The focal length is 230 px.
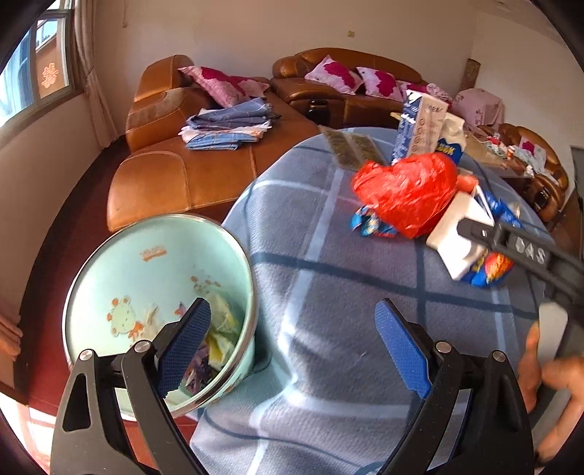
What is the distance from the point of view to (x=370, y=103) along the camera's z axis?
63.64 inches

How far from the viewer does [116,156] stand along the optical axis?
1.688 meters

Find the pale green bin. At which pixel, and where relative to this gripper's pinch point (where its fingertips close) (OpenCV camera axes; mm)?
[120, 270], offset (-220, 5, 96)

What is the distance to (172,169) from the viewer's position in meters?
0.731

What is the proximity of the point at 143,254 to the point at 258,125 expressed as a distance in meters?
0.787

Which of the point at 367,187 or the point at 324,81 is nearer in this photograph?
the point at 367,187

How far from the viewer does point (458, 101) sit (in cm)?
229.6

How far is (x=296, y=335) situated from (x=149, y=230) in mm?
215

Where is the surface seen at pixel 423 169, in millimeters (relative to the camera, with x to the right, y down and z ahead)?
(103, -56, 150)

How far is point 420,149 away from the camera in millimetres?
273

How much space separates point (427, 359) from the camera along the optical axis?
0.203 ft

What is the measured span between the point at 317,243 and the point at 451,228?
12.7 centimetres

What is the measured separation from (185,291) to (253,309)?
0.212m

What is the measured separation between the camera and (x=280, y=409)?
0.115 meters

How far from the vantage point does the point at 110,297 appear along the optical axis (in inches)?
8.48

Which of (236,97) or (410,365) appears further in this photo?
(236,97)

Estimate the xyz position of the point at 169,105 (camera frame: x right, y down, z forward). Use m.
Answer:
(-0.610, -0.666, 0.849)

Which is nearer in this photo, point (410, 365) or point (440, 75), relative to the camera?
point (410, 365)
